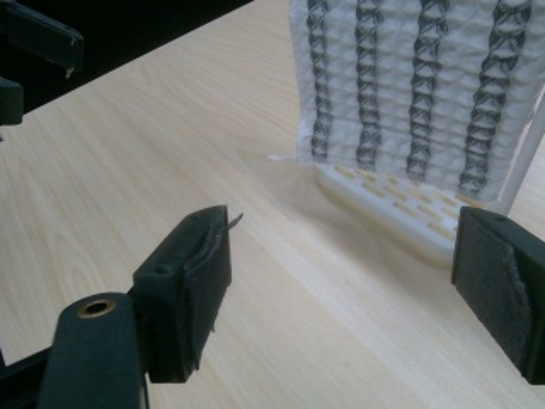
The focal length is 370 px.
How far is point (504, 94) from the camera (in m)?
0.171
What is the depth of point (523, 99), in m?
0.168
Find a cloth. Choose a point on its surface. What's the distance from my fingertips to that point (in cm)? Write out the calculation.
Where the fingertips would meet: pixel (336, 233), depth ≈ 11.2 cm
Cloth: pixel (423, 84), depth ≈ 19.3 cm
Ahead = object depth - fingertip depth = 19.3 - 11.2 = 8.1 cm
Right of the fingertips ≈ 5.2 cm
Down from the fingertips ≈ -7.2 cm
Distance = √(ahead² + right² + down²) = √(8.1² + 5.2² + (-7.2)²) = 12.0 cm
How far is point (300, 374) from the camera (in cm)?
23.0
